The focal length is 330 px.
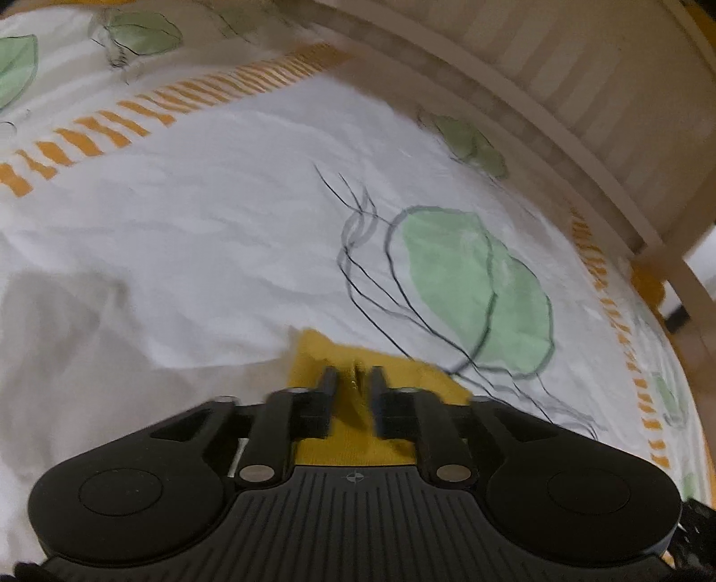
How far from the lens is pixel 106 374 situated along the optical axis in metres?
0.126

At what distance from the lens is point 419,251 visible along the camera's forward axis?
1.119 ft

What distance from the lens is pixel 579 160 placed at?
0.830 m

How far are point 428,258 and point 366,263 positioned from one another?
0.082 meters

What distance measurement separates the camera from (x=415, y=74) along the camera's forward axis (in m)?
0.802

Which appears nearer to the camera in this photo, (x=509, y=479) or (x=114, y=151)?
(x=509, y=479)

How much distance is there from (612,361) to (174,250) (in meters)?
0.588

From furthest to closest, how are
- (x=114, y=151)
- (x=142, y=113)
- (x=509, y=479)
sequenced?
(x=142, y=113)
(x=114, y=151)
(x=509, y=479)

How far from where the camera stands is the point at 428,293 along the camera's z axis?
11.97 inches

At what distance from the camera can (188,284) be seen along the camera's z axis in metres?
0.184

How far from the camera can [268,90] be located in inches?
17.15

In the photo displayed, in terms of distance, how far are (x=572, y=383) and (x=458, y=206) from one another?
0.289m

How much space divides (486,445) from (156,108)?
0.422 meters

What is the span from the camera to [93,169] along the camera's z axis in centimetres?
19.3

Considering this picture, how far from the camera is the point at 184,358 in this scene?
0.508 feet

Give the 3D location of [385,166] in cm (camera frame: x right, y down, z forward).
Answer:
(4.3, -18.5, 43.5)

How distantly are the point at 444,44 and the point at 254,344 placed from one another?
3.236 feet

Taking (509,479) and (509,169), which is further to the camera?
(509,169)

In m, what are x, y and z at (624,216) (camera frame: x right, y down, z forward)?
(1.000, -0.307, 0.901)

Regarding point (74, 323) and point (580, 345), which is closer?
point (74, 323)

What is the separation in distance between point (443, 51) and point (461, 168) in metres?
0.489

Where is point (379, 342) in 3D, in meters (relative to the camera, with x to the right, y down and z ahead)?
(0.018, 0.031, 0.234)

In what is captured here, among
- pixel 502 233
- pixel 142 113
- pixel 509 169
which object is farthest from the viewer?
pixel 509 169
